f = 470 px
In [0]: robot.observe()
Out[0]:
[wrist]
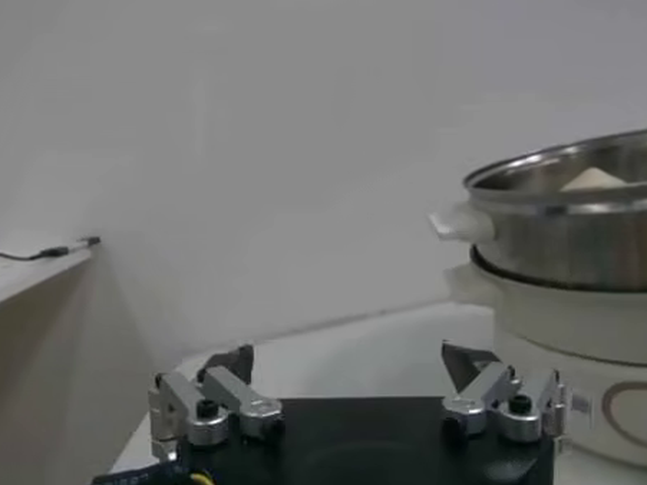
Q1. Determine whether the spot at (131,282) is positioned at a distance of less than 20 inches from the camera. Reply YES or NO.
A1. NO

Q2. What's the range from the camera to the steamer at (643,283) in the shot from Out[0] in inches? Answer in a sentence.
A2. It's roughly 11.8 inches from the lens.

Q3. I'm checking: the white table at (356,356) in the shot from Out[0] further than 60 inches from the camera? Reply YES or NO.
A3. NO

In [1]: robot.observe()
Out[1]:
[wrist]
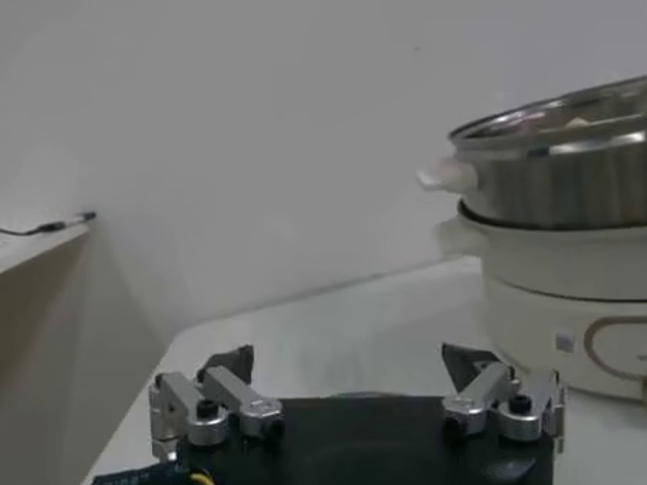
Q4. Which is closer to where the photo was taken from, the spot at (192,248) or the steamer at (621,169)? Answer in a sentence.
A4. The steamer at (621,169) is closest.

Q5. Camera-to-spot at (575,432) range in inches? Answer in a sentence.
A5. The depth is 13.4 inches.

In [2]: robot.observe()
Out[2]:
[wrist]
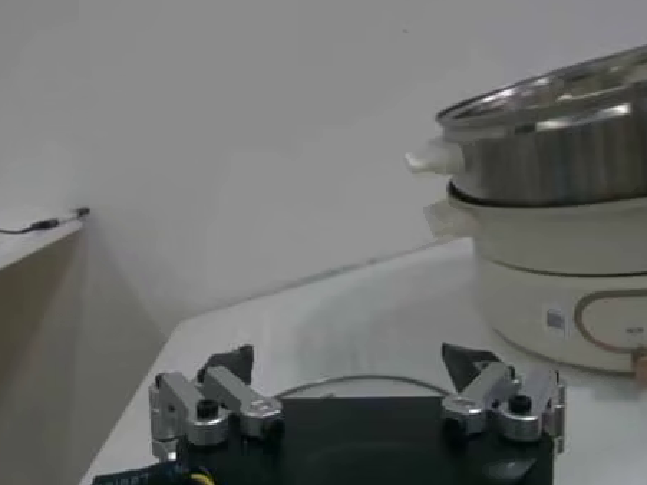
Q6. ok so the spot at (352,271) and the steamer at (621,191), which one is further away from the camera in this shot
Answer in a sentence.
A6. That's the spot at (352,271).

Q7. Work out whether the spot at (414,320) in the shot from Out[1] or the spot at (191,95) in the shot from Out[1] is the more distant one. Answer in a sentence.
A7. The spot at (191,95) in the shot from Out[1] is the more distant one.

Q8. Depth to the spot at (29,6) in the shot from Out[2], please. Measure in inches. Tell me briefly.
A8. About 26.1 inches.

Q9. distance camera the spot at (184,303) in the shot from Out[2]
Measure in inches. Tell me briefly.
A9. About 30.9 inches.

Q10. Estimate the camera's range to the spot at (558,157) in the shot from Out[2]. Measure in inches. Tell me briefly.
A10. 12.4 inches.

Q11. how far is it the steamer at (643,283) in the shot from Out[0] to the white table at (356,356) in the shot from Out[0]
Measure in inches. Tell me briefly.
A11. 15.2 inches or so.

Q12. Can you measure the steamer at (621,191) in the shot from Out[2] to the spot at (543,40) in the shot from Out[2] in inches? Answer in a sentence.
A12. I'd say 18.4 inches.

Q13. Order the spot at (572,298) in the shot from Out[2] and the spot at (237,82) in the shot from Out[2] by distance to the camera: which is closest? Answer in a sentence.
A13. The spot at (572,298) in the shot from Out[2] is the nearer one.

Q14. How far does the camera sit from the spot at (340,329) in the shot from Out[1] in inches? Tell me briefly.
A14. Approximately 24.2 inches.

